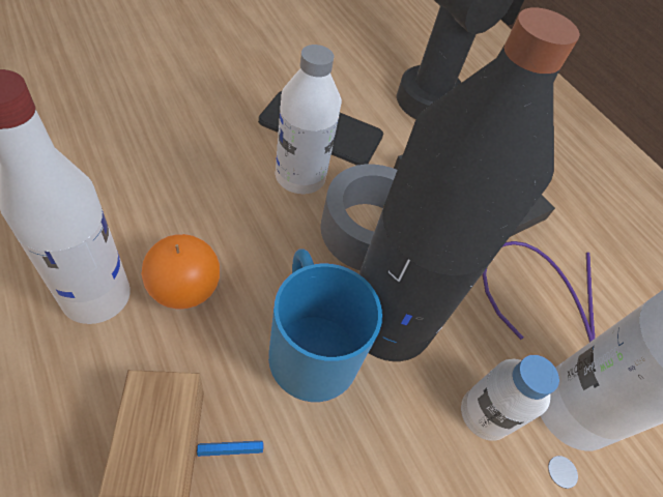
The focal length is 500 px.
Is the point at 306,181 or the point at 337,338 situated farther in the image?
the point at 306,181

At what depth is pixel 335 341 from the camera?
0.463m

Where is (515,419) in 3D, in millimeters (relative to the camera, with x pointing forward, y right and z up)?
(387, 143, -133)

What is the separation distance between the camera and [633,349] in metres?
0.347

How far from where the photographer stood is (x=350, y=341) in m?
0.465

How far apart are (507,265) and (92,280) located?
16.25 inches

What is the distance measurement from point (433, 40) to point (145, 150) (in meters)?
0.364

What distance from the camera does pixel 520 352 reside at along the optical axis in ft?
1.607

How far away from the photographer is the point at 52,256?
0.353 m

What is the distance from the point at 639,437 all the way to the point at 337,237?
336 millimetres

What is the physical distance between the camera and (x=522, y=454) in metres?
0.433

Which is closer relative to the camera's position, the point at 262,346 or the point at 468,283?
the point at 468,283

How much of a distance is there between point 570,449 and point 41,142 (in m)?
0.477

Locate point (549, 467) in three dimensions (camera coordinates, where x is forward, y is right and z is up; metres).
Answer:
(0.428, 0.187, -0.188)

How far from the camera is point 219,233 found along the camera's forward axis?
1.696ft

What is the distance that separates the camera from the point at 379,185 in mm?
544

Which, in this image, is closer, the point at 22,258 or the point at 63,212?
the point at 63,212
